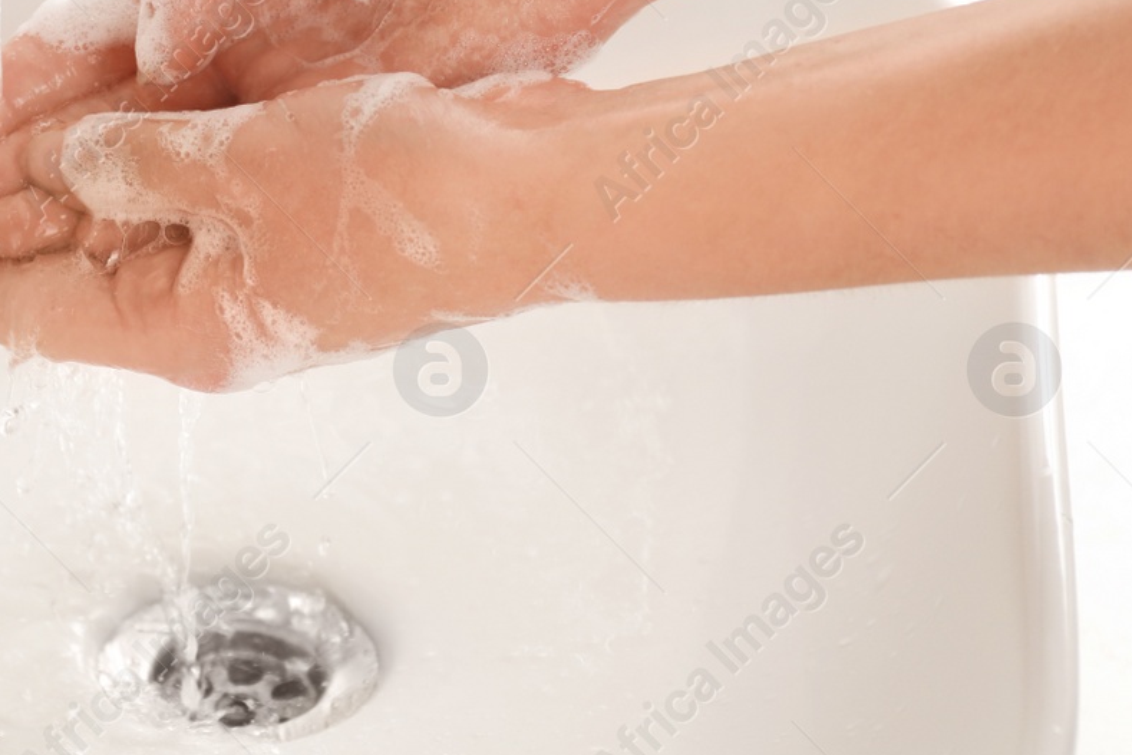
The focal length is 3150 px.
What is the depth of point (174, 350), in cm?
74.7
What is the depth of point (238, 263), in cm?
74.9
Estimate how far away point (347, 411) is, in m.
0.849
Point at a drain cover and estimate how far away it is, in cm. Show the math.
Position in the image: (243, 660)
Edge pixels: (101, 658), (376, 662)
Apparent size = √((376 − 101)² + (662 − 658)²) = 275 px
Real size ≈ 6.9 cm
Depth = focal length × real size / apparent size = 3150 × 6.9 / 275 = 79.0 cm
